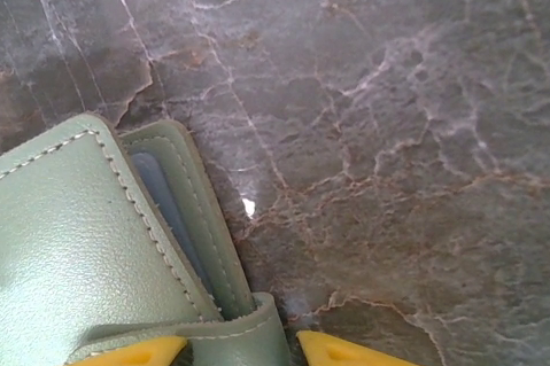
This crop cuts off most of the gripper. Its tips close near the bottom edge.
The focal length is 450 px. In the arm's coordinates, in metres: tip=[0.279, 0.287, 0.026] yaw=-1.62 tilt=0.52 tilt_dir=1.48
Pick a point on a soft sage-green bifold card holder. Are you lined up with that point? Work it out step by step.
Soft sage-green bifold card holder: pixel (44, 261)
Spot straight below the gripper: (238, 350)
Error right in the image ≈ -0.038 m
Error up in the image ≈ 0.018 m
Image right, in the arm's axes = (cos(yaw), sin(yaw)) = (cos(-1.62), sin(-1.62)) = (-0.049, -0.999)
Image up, in the arm's axes = (-sin(yaw), cos(yaw)) = (0.999, -0.049)
Move = error right × image right + error up × image up = -0.038 × (-0.049, -0.999) + 0.018 × (0.999, -0.049) = (0.020, 0.037) m
Goal = tip + move = (0.279, 0.287) + (0.020, 0.037) = (0.299, 0.324) m
Length of the move = √(0.020² + 0.037²) = 0.042 m
Lined up (within 0.02 m)? 0.042 ≥ 0.02, so no
